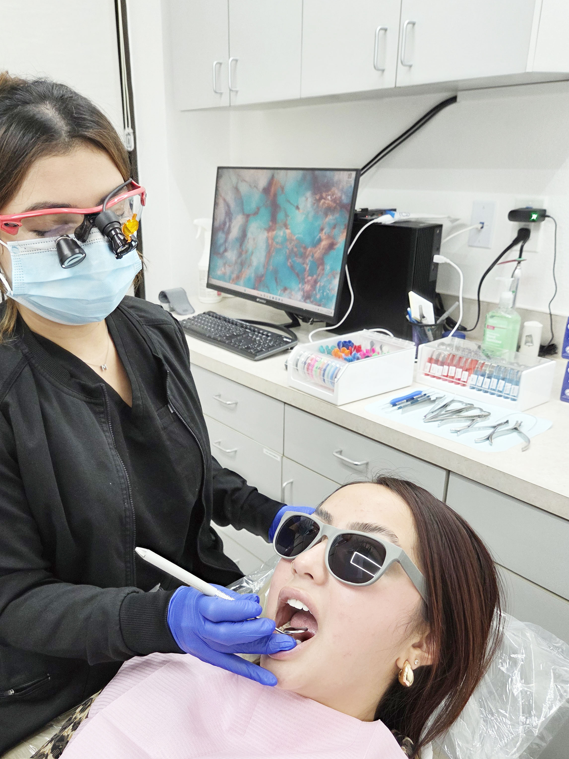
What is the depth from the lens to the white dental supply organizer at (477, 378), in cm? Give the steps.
Edge pixels: (417, 358), (551, 390)
Actual size parallel to the image plane ≈ 29.9 cm
Size in pixels = sqrt((551 - 417)^2 + (390 - 358)^2) = 138 px
Focal length ≈ 660 px
Distance = focal length * actual size / size in pixels = 660 * 29.9 / 138 = 143.0 cm
